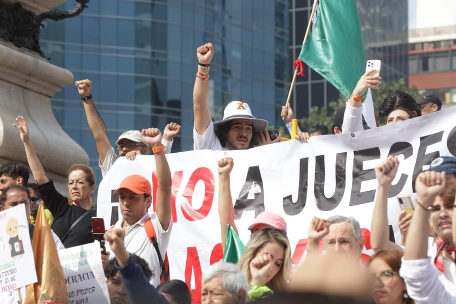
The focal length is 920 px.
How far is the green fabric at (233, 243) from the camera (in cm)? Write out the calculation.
Endpoints: (230, 224), (224, 261)
Actual size ≈ 21.4 cm
Apparent size = sqrt((230 - 224)^2 + (261 - 224)^2) = 37 px
Distance from the camera = focal length * actual size / apparent size = 920 * 21.4 / 37 = 532.1 cm
